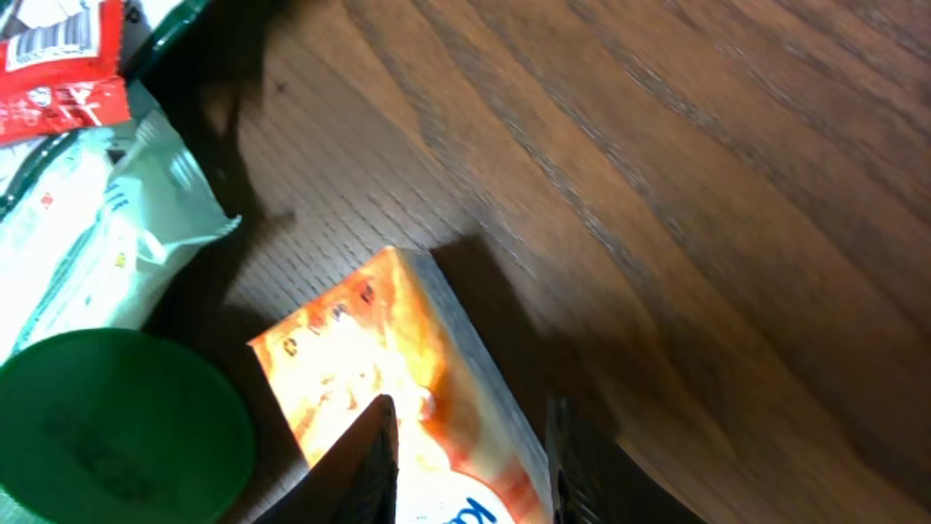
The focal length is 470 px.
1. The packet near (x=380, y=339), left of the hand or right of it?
left
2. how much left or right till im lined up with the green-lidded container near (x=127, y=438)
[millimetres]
left: 85 mm
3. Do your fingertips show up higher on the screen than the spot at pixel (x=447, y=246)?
no
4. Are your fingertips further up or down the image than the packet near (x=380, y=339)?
down
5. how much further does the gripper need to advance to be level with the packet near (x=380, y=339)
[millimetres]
about 19 mm
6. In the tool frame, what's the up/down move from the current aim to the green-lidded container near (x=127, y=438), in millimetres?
down: 20 mm
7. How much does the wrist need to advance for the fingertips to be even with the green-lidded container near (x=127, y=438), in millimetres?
about 17 mm
